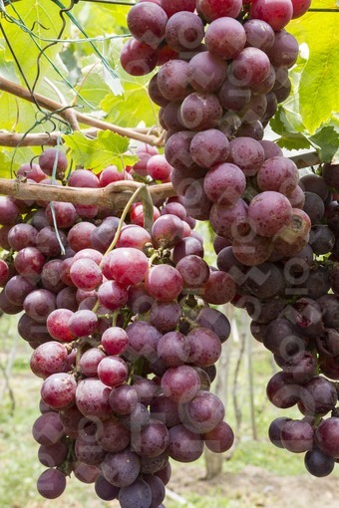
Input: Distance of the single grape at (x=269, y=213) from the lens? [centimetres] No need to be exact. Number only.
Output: 45
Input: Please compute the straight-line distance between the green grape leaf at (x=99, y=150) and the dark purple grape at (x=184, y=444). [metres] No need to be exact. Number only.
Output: 0.22
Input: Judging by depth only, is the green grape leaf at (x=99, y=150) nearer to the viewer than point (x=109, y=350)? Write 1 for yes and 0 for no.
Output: 0
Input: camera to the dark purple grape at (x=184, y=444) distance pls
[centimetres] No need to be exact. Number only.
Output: 48
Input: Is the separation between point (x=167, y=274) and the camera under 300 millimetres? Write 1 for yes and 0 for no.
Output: 0
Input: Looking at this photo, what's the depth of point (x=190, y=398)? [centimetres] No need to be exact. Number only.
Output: 48
